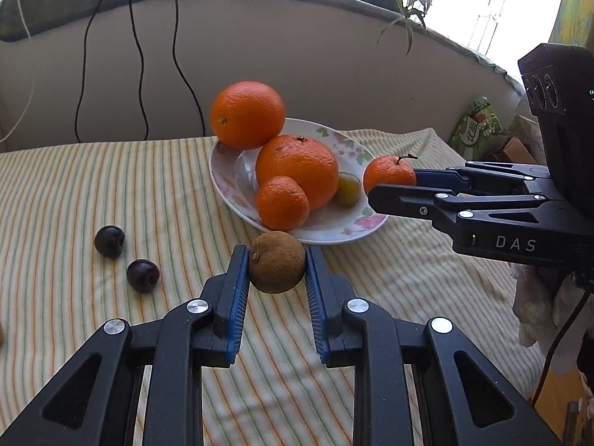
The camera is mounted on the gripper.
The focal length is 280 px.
Set the gripper width for the small greenish-brown fruit at pixel (276, 265): how wide is it? Reply in plain English. -> Something like 0.022 meters.
Given the floral white plate at pixel (331, 225) and the small greenish-brown fruit at pixel (276, 265), return the one farther from the camera. Reply in plain English. -> That would be the floral white plate.
How far do you reckon the small greenish-brown fruit at pixel (276, 265) is from the floral white plate at pixel (331, 225)? Reply in plain English. -> Estimated: 0.139 meters.
